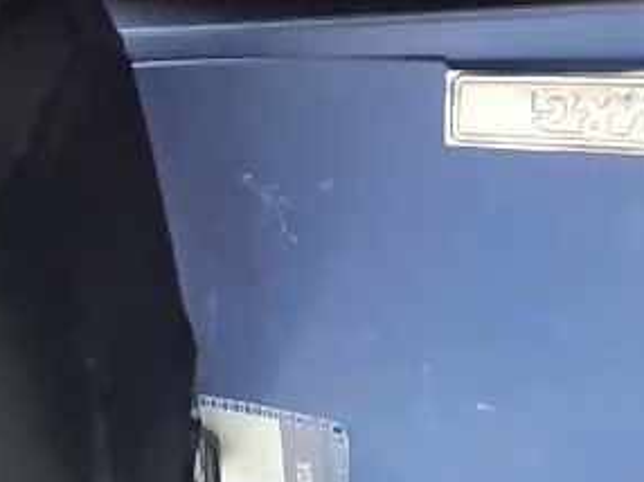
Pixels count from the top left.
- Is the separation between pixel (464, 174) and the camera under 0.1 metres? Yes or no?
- yes
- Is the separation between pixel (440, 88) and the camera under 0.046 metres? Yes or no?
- no
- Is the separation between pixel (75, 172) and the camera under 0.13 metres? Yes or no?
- yes
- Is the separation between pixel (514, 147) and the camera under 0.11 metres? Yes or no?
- yes
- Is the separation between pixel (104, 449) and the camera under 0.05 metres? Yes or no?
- no
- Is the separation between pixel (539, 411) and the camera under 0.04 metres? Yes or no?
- no
